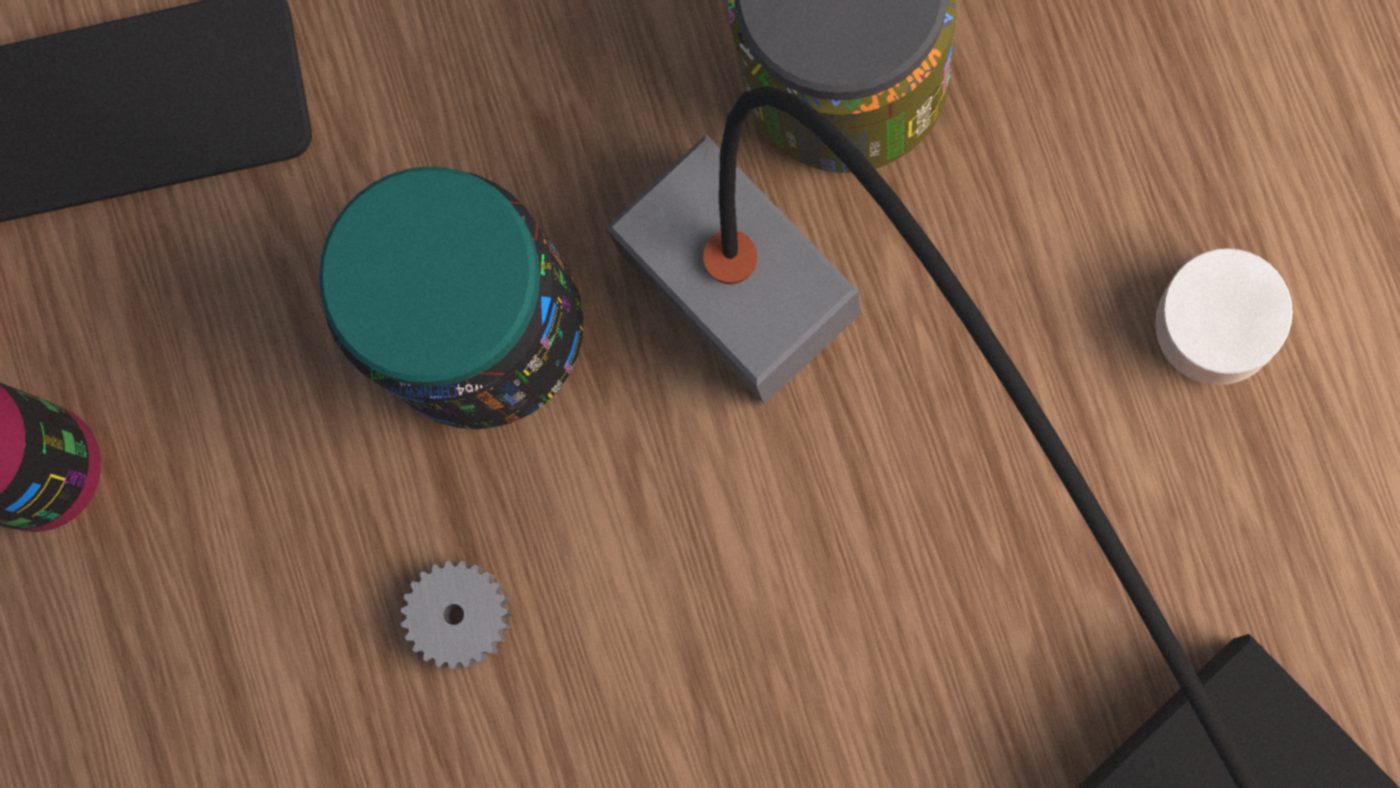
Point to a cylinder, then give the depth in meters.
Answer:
(1223, 316), 0.924 meters

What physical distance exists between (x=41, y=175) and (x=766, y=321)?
313 millimetres

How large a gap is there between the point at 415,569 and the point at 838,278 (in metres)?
0.208

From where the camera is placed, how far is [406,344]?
0.861 meters

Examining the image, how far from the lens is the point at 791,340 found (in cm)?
91.3

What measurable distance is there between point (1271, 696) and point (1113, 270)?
0.183 meters

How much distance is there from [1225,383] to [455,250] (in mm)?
309

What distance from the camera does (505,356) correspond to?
0.874 m

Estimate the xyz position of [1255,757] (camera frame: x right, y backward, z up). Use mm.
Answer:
(203, -883, -133)

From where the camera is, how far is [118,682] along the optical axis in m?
0.970

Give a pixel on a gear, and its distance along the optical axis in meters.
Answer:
(438, 606), 0.951 meters

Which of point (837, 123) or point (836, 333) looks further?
point (836, 333)

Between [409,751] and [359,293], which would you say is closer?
[359,293]

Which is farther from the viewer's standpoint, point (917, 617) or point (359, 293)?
point (917, 617)

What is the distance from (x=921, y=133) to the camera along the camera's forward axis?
0.956 metres

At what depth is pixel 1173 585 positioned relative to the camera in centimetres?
94.2

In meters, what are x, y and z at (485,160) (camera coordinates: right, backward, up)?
(-0.088, -0.988, 0.096)

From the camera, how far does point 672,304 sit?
0.950m

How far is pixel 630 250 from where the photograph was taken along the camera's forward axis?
0.924m
